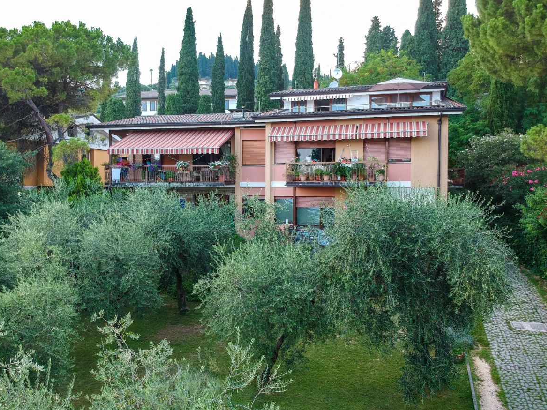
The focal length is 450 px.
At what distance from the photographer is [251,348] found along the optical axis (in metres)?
12.2

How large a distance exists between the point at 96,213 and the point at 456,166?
24.6m

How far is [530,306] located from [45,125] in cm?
2935

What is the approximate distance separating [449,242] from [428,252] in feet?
2.21

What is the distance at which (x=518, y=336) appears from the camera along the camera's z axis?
16.7 metres

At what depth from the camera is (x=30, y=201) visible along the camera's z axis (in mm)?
22839

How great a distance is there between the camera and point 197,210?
19.8 meters

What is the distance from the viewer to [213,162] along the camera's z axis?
25.8 m

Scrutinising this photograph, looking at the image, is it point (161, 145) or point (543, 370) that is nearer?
point (543, 370)

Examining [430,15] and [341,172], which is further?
[430,15]

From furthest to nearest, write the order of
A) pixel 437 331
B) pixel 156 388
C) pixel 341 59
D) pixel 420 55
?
pixel 341 59, pixel 420 55, pixel 437 331, pixel 156 388

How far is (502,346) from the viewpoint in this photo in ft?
52.5

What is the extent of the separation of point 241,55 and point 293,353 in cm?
4779

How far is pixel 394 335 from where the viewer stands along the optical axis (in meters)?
11.5

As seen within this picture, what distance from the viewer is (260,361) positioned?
7.45 m

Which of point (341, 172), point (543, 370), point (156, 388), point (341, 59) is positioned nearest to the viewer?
point (156, 388)

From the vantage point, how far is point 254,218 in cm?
1857

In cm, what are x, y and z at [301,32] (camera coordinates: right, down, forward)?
(307, -1896, 4912)

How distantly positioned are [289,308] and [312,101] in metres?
17.9

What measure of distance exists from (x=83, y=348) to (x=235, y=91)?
59601mm

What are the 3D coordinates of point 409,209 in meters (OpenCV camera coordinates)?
(3.47, 0.11, 11.55)

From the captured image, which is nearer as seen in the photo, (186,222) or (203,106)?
(186,222)

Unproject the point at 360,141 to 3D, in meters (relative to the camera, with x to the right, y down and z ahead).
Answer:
(4.61, -3.37, 23.97)
